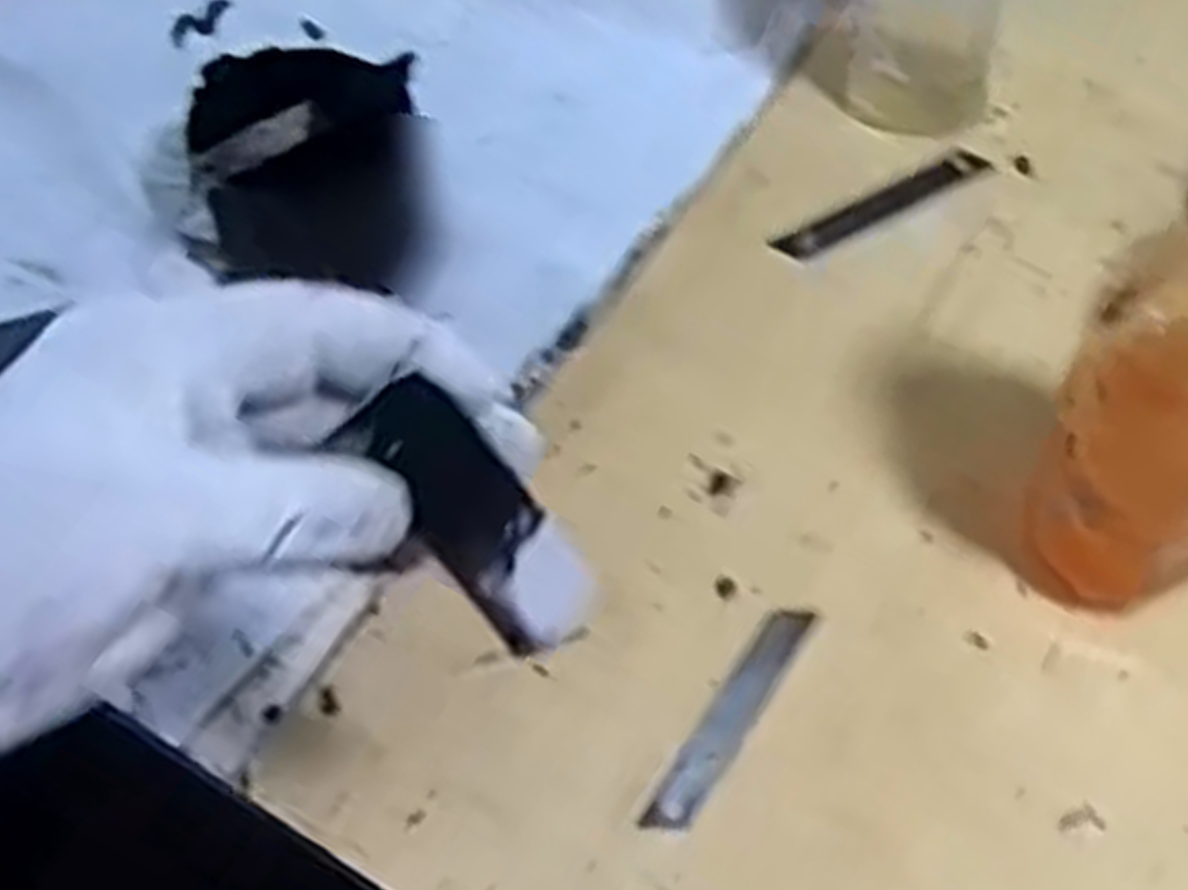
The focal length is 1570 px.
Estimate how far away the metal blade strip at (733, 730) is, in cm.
56.2
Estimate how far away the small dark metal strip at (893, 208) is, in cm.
65.9
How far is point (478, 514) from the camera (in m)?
0.343
